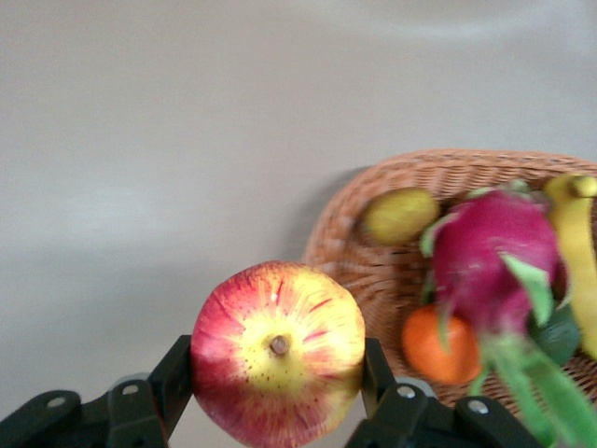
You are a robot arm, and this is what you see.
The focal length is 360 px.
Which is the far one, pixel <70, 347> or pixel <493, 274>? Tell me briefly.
Pixel <70, 347>, by depth.
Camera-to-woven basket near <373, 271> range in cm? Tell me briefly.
About 36.3 centimeters from the camera.
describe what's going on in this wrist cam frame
A black gripper is at the bottom of the frame with a red and yellow apple between its jaws. To the right is a wicker basket holding a bright pink dragon fruit, a banana, an orange fruit and a few other items, all a bit blurry. The surface behind is plain light grey.
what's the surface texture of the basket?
woven wicker
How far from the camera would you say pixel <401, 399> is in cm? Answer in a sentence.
Pixel <401, 399> sits about 10.7 centimeters away.
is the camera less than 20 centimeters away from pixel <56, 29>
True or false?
false
